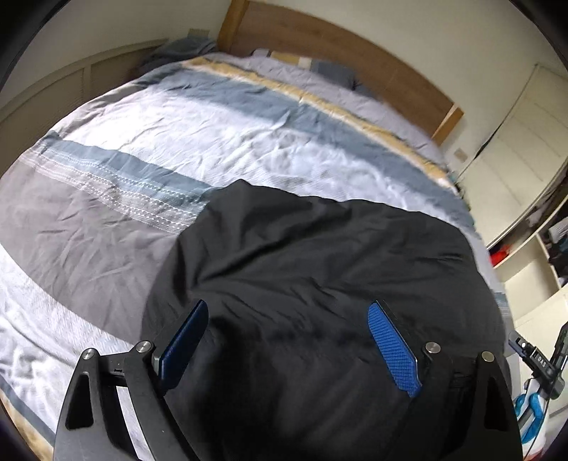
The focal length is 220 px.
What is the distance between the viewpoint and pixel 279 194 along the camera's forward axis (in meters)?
0.209

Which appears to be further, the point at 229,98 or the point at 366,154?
the point at 366,154

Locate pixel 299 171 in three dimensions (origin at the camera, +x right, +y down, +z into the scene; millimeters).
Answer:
(23, -139, 424)

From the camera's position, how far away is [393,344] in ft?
0.256

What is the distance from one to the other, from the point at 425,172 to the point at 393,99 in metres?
0.697

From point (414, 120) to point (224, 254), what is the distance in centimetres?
172.1

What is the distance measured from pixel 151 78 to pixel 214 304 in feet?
2.667

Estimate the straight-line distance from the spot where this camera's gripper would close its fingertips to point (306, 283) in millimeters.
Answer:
19

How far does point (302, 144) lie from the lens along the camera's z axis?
510 millimetres

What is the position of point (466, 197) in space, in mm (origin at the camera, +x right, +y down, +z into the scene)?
(1623, -392, 1461)

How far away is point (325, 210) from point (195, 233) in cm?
11.9

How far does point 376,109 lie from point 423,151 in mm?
386

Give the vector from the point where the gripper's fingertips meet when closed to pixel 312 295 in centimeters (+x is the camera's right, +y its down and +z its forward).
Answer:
(1.6, 0.0, 0.5)

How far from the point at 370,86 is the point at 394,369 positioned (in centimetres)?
160.4

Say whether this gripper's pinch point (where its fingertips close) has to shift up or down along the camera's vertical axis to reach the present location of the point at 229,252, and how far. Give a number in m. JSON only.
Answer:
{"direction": "up", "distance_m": 0.026}

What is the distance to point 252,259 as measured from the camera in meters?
0.161

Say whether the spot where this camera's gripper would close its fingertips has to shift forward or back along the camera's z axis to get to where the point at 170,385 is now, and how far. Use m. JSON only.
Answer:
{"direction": "back", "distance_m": 0.073}

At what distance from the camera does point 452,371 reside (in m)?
0.048

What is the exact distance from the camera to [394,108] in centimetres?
120.6

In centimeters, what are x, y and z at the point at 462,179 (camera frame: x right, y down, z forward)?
(167.2, -58.5, 154.2)

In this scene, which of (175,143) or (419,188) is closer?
(175,143)

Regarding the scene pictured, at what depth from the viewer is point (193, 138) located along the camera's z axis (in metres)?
0.370

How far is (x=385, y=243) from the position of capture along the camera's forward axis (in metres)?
0.178

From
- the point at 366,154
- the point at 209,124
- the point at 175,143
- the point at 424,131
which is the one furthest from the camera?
the point at 424,131

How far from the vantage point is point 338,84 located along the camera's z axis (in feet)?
3.356

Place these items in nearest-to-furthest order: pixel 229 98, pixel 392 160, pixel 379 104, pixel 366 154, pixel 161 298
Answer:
pixel 161 298 < pixel 229 98 < pixel 366 154 < pixel 392 160 < pixel 379 104

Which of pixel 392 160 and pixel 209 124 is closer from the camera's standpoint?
pixel 209 124
